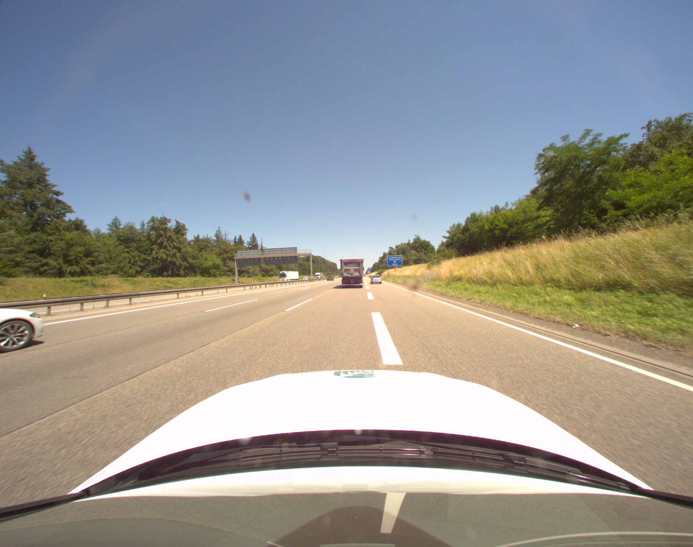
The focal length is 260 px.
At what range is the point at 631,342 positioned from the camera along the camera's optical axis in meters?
5.25

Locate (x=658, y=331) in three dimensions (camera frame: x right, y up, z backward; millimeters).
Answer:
(6152, -1183, -5187)

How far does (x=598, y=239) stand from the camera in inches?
446

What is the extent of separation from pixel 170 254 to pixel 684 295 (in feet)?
262

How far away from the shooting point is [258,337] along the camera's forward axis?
6.42 metres

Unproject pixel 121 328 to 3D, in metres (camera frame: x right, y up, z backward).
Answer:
(-7.09, -1.73, -8.00)

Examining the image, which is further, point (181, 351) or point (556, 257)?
point (556, 257)

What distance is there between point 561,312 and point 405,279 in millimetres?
35631

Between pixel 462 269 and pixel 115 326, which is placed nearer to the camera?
pixel 115 326

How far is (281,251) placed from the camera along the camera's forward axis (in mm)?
72391

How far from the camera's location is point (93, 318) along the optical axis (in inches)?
409

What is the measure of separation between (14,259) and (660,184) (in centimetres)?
7781

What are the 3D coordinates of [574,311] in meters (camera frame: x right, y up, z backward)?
(6.48, -1.13, -7.53)

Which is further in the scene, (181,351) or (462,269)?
(462,269)

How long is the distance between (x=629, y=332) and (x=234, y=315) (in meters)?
11.6

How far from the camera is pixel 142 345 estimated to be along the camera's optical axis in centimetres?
595

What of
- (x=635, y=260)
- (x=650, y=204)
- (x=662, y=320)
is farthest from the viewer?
(x=650, y=204)

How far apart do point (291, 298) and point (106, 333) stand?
36.7 ft

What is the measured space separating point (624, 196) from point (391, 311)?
19.9 metres

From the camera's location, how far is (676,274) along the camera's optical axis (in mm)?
6255

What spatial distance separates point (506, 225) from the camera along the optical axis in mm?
40555

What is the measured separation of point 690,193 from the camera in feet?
52.4

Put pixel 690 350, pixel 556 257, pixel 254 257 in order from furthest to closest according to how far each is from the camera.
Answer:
pixel 254 257 → pixel 556 257 → pixel 690 350
